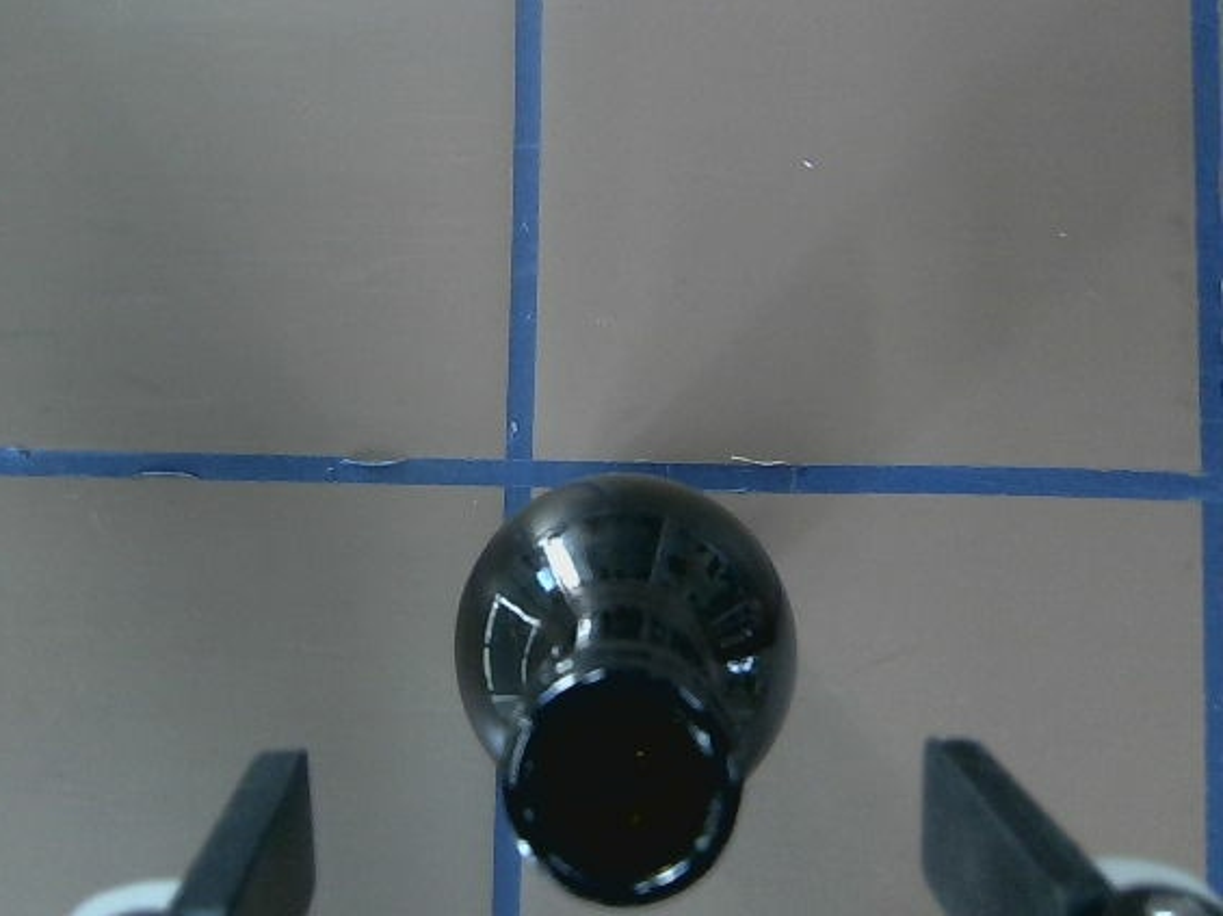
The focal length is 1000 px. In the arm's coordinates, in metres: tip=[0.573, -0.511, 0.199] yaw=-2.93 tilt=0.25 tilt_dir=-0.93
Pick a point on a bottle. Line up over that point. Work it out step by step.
Bottle: at (624, 646)
Going straight down, the gripper lands at: (610, 766)
Offset right in the picture ≈ 0.003 m
Offset up in the picture ≈ 0.018 m
Picture right, in the arm's axes = (cos(yaw), sin(yaw)) = (cos(-2.93), sin(-2.93)) = (-0.978, -0.210)
Picture up, in the arm's axes = (-sin(yaw), cos(yaw)) = (0.210, -0.978)
Move = offset right * picture right + offset up * picture up = 0.003 * (-0.978, -0.210) + 0.018 * (0.210, -0.978) = (0.001, -0.018) m
New position = tip + move = (0.573, -0.511) + (0.001, -0.018) = (0.574, -0.529) m
Distance to move = sqrt(0.001^2 + (-0.018)^2) = 0.018 m
Lined up before the move (within 0.02 m)? 0.018 < 0.02, so yes
